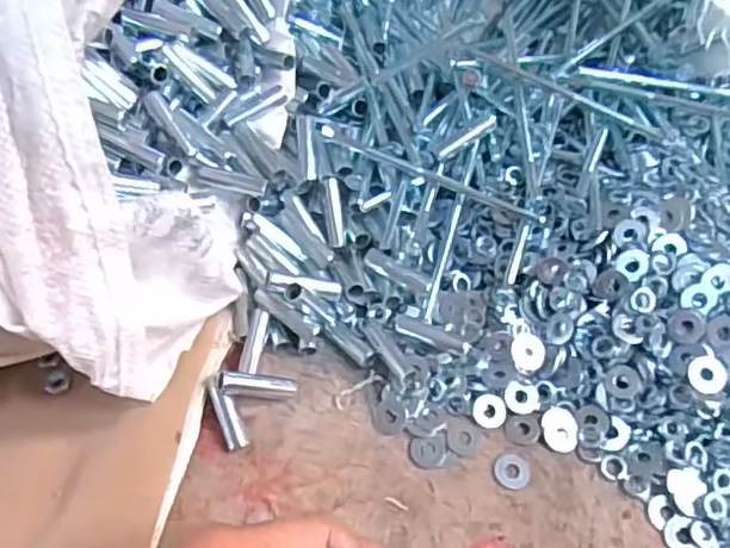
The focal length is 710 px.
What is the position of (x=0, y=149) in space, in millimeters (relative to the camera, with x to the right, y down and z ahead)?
(-144, -49, 280)

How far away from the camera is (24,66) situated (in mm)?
276

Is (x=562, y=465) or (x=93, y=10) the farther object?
(x=562, y=465)

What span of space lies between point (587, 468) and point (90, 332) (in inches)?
10.29

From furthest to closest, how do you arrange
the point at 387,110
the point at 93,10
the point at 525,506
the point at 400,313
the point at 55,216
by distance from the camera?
the point at 387,110, the point at 400,313, the point at 525,506, the point at 93,10, the point at 55,216

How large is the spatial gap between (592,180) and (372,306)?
0.15 metres

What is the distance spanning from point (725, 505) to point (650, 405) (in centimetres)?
6.0

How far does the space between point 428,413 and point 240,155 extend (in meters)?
0.19

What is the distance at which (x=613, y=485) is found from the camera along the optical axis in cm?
37.5

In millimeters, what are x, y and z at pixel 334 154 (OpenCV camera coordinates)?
(-19, -76, 450)

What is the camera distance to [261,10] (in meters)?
0.45

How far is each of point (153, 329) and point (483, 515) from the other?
191 mm

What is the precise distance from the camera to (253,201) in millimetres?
430

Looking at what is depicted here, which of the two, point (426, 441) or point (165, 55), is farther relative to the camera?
point (165, 55)

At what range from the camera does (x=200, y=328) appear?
40.4 cm

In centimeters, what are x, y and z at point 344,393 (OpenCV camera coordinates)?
(-1.2, 6.8, 40.0)

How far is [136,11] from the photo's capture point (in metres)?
0.44

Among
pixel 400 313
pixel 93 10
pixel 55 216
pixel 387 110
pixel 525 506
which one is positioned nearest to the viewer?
pixel 55 216

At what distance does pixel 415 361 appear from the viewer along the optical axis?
41.0 cm

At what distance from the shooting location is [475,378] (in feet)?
1.33

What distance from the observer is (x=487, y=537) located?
0.36 metres

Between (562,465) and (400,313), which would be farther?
(400,313)

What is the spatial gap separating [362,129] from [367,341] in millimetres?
147
